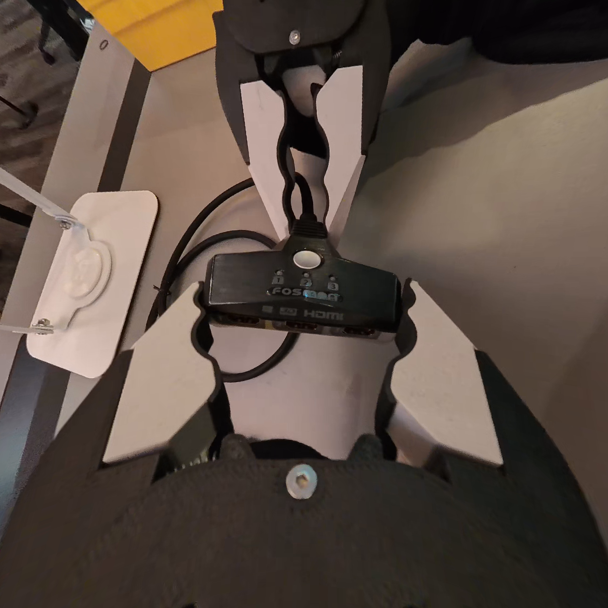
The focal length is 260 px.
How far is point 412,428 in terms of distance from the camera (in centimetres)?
6.3

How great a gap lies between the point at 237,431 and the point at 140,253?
22.6 centimetres

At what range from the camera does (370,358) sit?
19.4 centimetres

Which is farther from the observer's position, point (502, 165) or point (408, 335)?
point (502, 165)

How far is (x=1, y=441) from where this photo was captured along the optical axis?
12.33 inches

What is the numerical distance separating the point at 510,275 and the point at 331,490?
0.641 ft

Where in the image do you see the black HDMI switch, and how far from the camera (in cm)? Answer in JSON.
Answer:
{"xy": [250, 279], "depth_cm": 11.8}

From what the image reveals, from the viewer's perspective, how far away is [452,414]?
0.212ft

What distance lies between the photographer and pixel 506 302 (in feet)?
0.57

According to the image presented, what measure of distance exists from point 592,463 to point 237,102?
0.29 metres

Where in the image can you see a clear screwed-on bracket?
(92,279)

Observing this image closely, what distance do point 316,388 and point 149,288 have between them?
0.710 ft

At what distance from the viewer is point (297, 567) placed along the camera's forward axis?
39 millimetres

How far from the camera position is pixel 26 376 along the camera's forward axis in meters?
0.32

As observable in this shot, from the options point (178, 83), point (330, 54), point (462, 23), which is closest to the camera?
point (330, 54)

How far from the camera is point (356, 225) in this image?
220 millimetres

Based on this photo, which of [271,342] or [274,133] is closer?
[274,133]

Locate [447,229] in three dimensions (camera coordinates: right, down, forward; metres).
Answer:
(0.110, -0.057, 0.195)

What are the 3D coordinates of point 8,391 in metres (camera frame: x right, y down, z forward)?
(-0.382, 0.113, 0.329)
